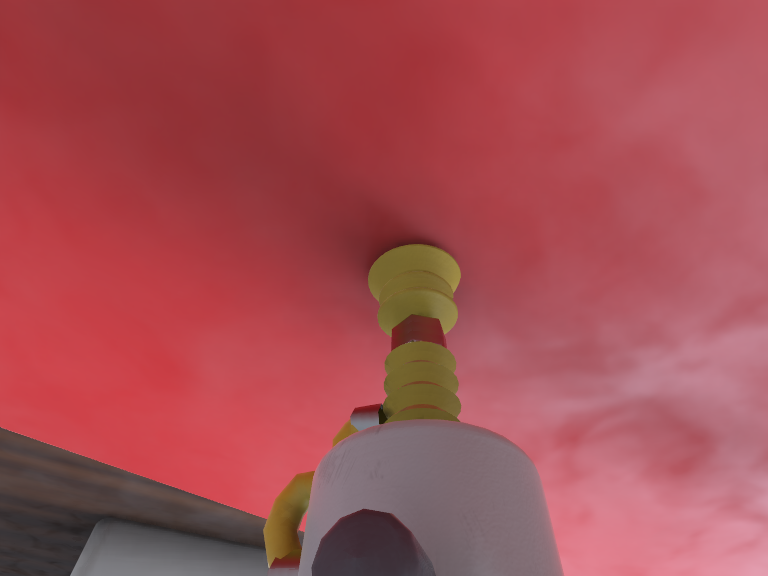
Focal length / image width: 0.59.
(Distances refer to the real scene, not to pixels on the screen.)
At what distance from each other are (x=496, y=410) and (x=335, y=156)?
96 millimetres

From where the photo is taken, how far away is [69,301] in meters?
0.139

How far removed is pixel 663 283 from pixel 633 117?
0.149 feet

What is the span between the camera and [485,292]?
0.125 metres

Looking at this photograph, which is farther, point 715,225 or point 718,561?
point 718,561

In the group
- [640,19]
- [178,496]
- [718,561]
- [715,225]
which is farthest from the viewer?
[178,496]

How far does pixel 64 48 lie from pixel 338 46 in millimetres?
59

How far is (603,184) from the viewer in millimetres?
106

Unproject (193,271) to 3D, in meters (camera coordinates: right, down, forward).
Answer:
(-0.053, -0.005, 0.129)

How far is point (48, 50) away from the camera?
9.9 cm

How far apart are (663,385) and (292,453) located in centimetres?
12.7

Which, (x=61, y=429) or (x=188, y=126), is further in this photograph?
(x=61, y=429)

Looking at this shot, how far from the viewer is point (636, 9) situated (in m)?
0.087

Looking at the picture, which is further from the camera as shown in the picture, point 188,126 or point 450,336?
point 450,336

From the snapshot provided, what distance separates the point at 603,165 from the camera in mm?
103

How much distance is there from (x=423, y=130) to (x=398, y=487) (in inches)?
2.91

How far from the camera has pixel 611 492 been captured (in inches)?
6.70

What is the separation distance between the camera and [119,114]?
10.6 cm

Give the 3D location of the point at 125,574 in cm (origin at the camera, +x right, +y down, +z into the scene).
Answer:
(-24.8, 27.5, 44.3)

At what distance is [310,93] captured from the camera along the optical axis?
0.100 metres

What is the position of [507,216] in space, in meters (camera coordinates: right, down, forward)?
(0.030, -0.017, 0.112)

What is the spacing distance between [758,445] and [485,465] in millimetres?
139

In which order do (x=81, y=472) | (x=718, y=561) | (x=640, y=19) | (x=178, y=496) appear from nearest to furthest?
(x=640, y=19) → (x=718, y=561) → (x=81, y=472) → (x=178, y=496)
